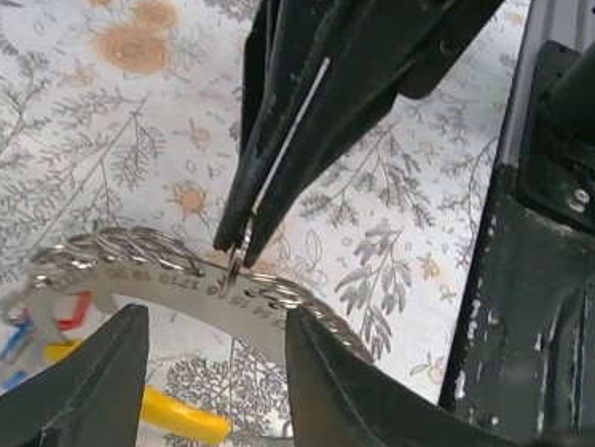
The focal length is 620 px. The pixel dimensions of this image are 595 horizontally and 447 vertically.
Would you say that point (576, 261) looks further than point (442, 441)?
Yes

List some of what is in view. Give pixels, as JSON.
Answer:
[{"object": "keyring", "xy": [142, 283]}]

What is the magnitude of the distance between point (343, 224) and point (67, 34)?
0.20 m

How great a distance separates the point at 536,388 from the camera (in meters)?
0.32

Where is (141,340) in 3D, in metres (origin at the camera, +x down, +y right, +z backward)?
(0.028, -0.038, -0.146)

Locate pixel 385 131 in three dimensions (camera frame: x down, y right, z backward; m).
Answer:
(-0.058, 0.054, -0.403)

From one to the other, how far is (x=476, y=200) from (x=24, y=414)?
34.6 centimetres

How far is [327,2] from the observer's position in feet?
0.47

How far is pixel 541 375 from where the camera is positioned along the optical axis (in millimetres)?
324

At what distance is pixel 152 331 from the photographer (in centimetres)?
26.7

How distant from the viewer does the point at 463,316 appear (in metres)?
0.34

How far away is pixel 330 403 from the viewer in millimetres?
96

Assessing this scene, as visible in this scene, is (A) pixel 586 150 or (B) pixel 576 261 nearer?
(B) pixel 576 261

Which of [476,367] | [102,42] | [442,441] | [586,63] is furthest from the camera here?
[586,63]

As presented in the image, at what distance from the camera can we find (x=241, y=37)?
41.5cm

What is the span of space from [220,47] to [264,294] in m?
0.26

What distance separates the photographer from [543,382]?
322 mm
